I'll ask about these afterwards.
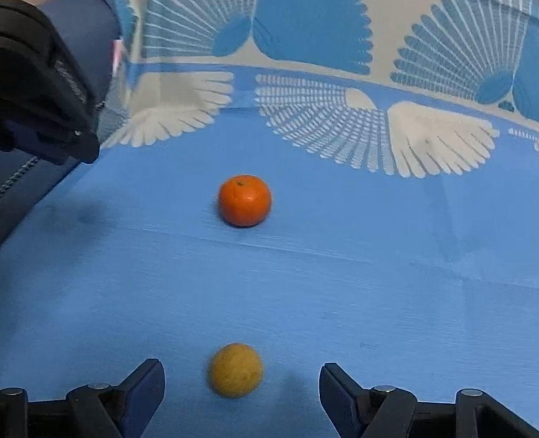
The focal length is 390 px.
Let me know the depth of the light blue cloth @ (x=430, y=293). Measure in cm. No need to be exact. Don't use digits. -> twenty-four centimetres
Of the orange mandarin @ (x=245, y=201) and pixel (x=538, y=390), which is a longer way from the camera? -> the orange mandarin @ (x=245, y=201)
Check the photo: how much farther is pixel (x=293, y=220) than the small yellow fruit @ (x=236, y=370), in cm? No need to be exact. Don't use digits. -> eleven centimetres
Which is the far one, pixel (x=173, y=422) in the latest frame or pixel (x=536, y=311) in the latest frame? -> pixel (x=536, y=311) in the latest frame
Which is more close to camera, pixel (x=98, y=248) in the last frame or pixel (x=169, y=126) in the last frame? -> pixel (x=98, y=248) in the last frame
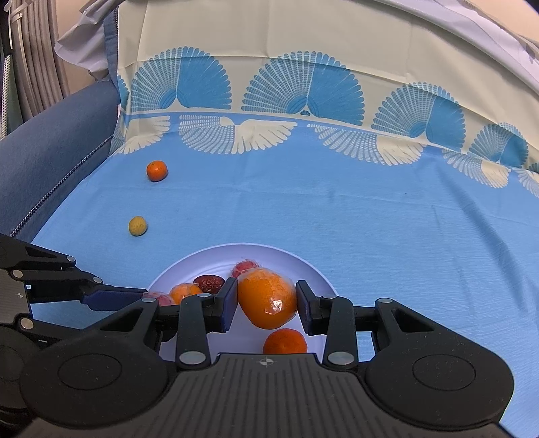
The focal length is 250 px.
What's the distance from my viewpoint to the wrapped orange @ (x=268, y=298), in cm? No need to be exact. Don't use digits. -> thirteen centimetres
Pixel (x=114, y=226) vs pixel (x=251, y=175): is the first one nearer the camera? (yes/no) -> yes
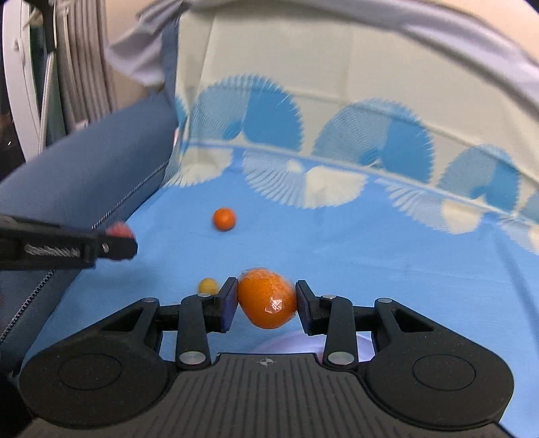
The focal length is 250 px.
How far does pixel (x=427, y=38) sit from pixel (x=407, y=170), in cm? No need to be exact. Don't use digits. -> thirty-one centimetres
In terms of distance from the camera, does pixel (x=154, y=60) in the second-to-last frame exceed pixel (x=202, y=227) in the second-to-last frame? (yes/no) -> yes
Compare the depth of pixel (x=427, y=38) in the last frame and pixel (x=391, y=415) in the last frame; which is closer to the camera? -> pixel (x=391, y=415) in the last frame
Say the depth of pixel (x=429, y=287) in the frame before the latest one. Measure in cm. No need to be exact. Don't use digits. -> twenty-five centimetres
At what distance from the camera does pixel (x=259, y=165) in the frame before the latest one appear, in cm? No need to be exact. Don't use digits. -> forty-four centimetres
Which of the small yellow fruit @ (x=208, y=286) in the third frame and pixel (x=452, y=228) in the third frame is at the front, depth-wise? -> the small yellow fruit @ (x=208, y=286) in the third frame
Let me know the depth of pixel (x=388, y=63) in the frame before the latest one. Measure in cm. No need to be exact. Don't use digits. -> forty-three centimetres
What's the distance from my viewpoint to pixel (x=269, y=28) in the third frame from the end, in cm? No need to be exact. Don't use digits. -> forty-one centimetres
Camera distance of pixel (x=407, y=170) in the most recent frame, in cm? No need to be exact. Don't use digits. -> forty-nine centimetres
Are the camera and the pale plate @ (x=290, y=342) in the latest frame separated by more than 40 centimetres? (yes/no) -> no
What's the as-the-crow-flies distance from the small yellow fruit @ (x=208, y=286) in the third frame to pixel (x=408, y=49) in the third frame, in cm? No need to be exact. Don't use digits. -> fifty-seven centimetres
